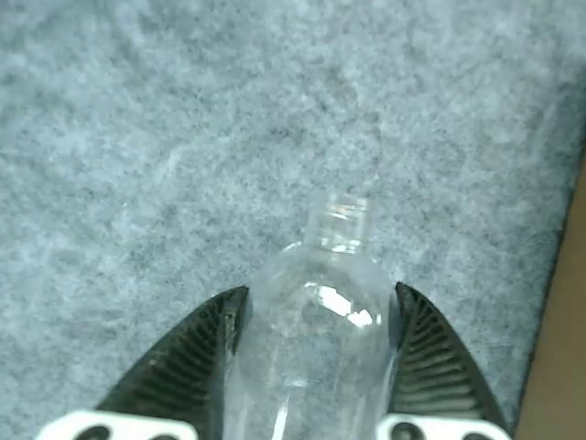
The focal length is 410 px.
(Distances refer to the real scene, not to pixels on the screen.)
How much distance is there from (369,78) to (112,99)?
0.075 m

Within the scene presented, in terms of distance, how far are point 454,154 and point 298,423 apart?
0.306ft

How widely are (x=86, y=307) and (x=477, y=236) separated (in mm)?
122

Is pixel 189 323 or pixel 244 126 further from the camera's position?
pixel 244 126

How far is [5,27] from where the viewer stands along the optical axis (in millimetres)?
116

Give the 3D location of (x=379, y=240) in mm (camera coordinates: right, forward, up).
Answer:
(24, 128, -6)

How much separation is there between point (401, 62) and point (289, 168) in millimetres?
46

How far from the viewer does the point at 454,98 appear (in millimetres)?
127

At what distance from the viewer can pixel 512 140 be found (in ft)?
0.423

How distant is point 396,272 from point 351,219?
2.2 cm

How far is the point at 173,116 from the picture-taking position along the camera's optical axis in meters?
0.121

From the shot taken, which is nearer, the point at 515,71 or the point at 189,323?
the point at 189,323

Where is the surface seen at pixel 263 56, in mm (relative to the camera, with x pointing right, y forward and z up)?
(-12, 121, 48)

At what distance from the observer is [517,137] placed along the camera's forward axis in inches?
5.08

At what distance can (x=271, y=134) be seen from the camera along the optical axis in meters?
0.123

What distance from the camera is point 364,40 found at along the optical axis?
123 mm

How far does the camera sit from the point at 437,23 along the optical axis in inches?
4.89

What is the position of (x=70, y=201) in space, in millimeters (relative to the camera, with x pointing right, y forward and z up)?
(-68, 121, 6)

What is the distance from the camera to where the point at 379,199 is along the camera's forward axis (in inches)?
5.02

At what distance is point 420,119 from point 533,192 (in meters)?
0.043
